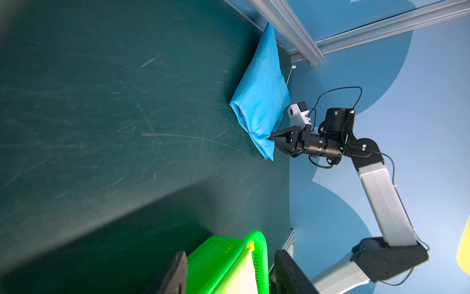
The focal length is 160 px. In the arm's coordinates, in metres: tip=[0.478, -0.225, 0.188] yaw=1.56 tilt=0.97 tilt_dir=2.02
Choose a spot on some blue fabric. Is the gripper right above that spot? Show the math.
Blue fabric: at (260, 101)
Where the gripper would land: (120, 189)
Error right in the image ≈ 0.307 m
Error up in the image ≈ 0.138 m
Image right, in the arm's axes = (cos(yaw), sin(yaw)) = (cos(1.56), sin(1.56)) = (0.011, 1.000)
Image up, in the arm's axes = (-sin(yaw), cos(yaw)) = (-1.000, 0.011)
Move = error right × image right + error up × image up = 0.307 × (0.011, 1.000) + 0.138 × (-1.000, 0.011) = (-0.135, 0.309) m
New position = tip + move = (0.478, -0.225) + (-0.135, 0.309) = (0.343, 0.084) m
Length of the move = √((-0.135)² + 0.309²) = 0.337 m
Lined up (within 0.02 m)? 0.337 ≥ 0.02, so no
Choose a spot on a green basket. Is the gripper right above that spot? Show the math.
Green basket: at (211, 260)
Where the gripper would land: (120, 189)
Error right in the image ≈ 0.093 m
Error up in the image ≈ -0.116 m
Image right, in the arm's axes = (cos(yaw), sin(yaw)) = (cos(1.56), sin(1.56)) = (0.011, 1.000)
Image up, in the arm's axes = (-sin(yaw), cos(yaw)) = (-1.000, 0.011)
Move = error right × image right + error up × image up = 0.093 × (0.011, 1.000) + (-0.116) × (-1.000, 0.011) = (0.117, 0.092) m
New position = tip + move = (0.478, -0.225) + (0.117, 0.092) = (0.595, -0.133) m
Length of the move = √(0.117² + 0.092²) = 0.149 m
Lined up (within 0.02 m)? 0.149 ≥ 0.02, so no
